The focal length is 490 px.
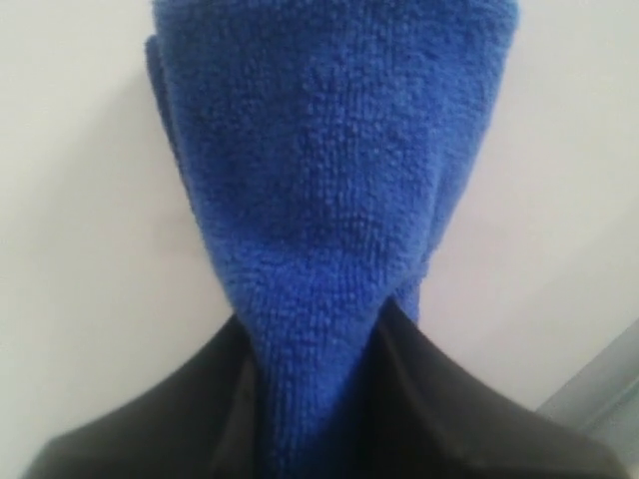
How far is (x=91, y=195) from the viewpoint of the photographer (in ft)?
0.436

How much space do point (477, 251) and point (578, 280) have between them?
30 mm

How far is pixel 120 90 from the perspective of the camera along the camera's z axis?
0.126 meters

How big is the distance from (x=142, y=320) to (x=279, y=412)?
0.068 meters

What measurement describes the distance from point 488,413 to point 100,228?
110mm

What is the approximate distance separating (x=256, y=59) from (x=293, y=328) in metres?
0.048

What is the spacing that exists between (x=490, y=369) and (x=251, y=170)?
0.102m

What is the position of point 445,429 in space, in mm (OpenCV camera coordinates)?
(16, 26, 60)

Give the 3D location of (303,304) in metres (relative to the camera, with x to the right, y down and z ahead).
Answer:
(-0.003, 0.016, 0.087)

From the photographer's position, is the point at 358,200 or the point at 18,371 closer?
the point at 358,200

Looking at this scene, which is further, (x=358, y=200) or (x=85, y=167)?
(x=85, y=167)

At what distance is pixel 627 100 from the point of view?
5.01 inches

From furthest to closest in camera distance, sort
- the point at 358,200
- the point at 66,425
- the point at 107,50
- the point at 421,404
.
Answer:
the point at 66,425
the point at 107,50
the point at 358,200
the point at 421,404

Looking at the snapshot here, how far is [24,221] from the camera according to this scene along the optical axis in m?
0.137

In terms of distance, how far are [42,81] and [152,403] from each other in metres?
0.097

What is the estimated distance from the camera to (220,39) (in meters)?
0.085

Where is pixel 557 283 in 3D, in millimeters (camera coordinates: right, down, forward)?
(68, 19, 141)

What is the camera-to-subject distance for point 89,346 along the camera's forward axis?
145mm

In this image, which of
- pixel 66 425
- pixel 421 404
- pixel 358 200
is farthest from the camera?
pixel 66 425

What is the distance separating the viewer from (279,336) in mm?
87

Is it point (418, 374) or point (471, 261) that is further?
point (471, 261)

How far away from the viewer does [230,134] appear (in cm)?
9.0

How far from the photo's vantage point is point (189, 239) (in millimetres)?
136
